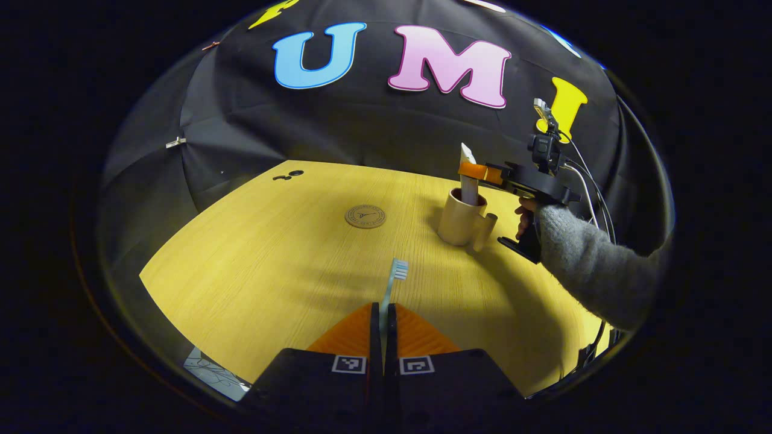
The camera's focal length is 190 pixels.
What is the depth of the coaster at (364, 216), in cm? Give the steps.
Physical size ≈ 9.4 cm
Edges: (344, 216), (385, 216)
Size in the image = 385 − 344 = 41 px
Depth = focal length × physical size / size in the image = 190 × 9.4 / 41 = 43.6 cm
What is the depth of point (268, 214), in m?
0.400
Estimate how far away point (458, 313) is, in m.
0.251
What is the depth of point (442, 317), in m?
0.245
